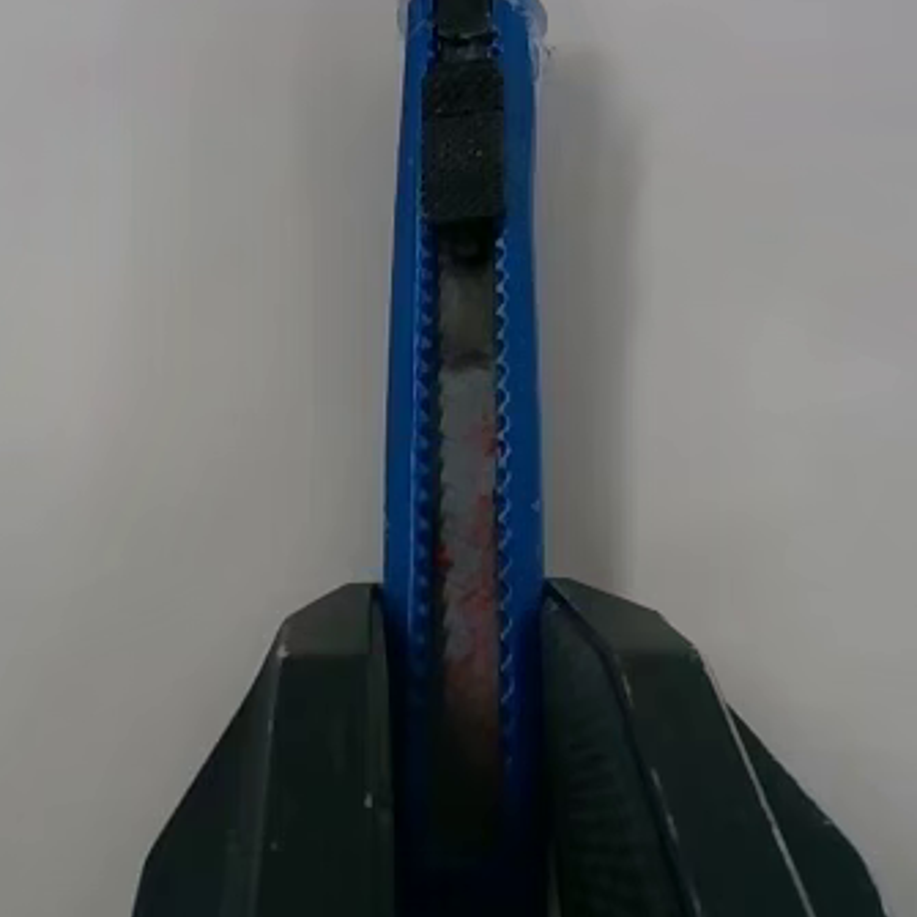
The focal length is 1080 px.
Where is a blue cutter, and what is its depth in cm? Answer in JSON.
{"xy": [466, 417], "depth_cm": 9.6}
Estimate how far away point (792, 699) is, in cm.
9.7
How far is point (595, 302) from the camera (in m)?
0.12
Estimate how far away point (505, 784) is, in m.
0.08
